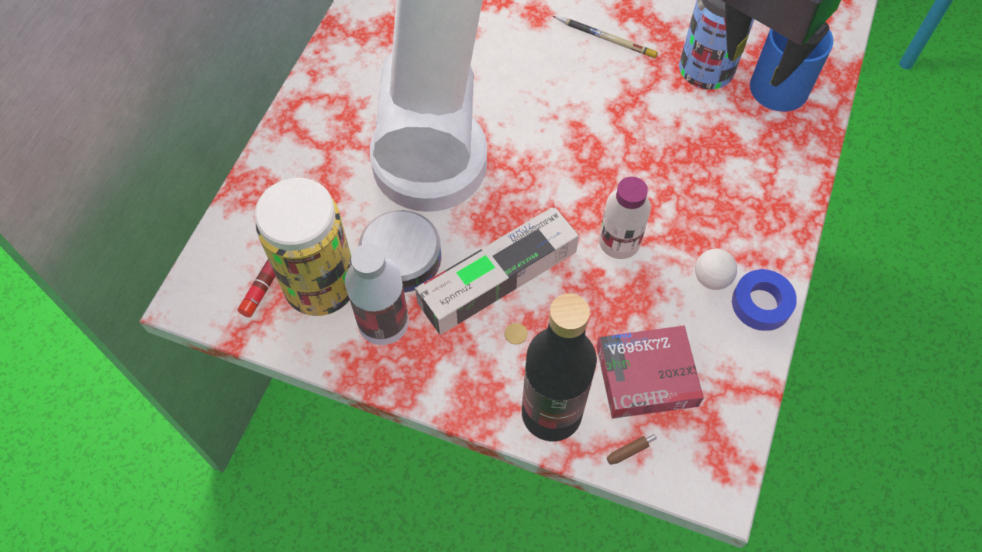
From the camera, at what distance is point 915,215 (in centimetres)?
175.1

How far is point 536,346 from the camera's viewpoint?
76.4 centimetres

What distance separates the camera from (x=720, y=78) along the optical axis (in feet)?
3.502

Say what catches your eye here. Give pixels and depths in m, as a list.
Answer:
- ball (716,269): 0.934 m
- bottle (625,218): 0.918 m

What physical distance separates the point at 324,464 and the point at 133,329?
1.690 ft

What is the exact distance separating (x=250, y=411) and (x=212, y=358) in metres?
0.237

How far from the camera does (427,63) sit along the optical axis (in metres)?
0.832

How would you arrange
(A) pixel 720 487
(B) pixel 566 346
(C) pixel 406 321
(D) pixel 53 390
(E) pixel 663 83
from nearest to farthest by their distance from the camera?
1. (B) pixel 566 346
2. (A) pixel 720 487
3. (C) pixel 406 321
4. (E) pixel 663 83
5. (D) pixel 53 390

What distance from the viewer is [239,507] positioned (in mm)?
1493

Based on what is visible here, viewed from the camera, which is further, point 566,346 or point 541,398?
point 541,398

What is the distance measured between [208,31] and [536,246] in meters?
0.457

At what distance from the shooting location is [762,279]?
0.952 m

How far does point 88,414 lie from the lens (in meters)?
1.567

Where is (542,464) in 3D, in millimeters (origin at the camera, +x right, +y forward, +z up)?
(49, 880, -181)

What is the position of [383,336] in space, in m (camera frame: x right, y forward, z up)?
(-0.107, 0.919, -0.060)

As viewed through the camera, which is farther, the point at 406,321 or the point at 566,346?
the point at 406,321

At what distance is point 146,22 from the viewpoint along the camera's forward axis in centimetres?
93.6

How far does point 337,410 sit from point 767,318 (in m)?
0.858
